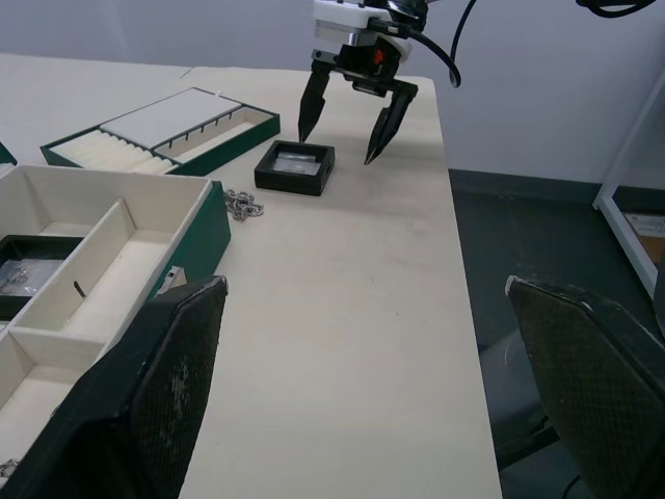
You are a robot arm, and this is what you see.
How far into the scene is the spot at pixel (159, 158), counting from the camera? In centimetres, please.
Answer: That's 40.6 cm.
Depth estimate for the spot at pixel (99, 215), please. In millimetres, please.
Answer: Close to 334 mm.
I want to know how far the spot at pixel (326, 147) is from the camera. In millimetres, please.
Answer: It's 430 mm away.
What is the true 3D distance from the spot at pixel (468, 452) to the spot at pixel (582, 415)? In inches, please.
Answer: About 6.5 in.
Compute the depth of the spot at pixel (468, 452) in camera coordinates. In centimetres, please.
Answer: About 21.6 cm.
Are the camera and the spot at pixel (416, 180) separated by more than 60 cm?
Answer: Nope
